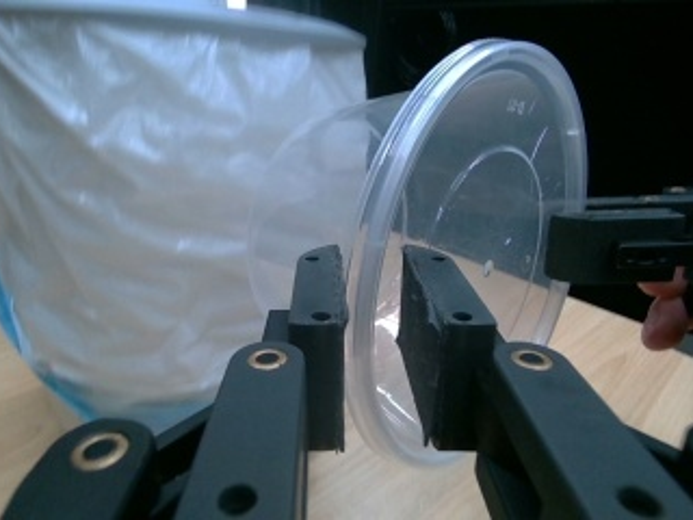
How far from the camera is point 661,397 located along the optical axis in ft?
1.306

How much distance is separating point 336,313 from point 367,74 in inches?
64.66

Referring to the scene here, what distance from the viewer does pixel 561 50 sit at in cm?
122.1

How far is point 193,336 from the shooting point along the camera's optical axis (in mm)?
202

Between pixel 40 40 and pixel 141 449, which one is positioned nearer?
pixel 141 449

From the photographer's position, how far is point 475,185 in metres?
0.171

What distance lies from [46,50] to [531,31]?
4.564 feet

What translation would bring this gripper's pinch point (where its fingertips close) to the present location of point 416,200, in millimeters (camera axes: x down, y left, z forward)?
(-28, -20, 60)

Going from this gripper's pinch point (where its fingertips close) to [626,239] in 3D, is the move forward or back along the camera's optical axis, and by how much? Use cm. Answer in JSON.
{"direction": "forward", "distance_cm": 4.4}

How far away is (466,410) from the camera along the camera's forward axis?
0.079 meters

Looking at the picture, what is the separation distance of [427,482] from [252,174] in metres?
0.217

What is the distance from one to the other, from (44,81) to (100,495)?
0.167 metres

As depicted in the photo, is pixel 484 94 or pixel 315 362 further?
pixel 484 94

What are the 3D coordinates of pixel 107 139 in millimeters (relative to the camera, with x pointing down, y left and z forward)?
(-44, 88, 167)

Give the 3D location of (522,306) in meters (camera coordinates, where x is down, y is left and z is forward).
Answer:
(0.018, -0.069, 0.188)

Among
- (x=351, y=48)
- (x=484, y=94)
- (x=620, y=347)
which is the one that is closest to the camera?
(x=484, y=94)

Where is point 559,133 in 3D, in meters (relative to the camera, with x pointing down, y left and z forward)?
(-0.044, -0.075, 0.168)

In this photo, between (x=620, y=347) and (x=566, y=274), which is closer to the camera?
(x=566, y=274)

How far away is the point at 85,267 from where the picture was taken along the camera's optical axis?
183 millimetres

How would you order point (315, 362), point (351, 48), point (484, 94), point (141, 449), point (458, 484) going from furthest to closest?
point (458, 484) > point (351, 48) > point (484, 94) > point (315, 362) > point (141, 449)

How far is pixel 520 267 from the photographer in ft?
0.596

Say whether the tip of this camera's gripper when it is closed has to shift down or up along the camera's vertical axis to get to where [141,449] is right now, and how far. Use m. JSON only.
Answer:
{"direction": "down", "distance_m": 0.016}

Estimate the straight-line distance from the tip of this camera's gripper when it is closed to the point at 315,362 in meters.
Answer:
0.038

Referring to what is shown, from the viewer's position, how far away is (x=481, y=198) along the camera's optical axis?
0.173 meters

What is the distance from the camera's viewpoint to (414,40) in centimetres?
157.5

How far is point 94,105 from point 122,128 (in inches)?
0.50

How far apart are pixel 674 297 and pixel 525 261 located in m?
0.060
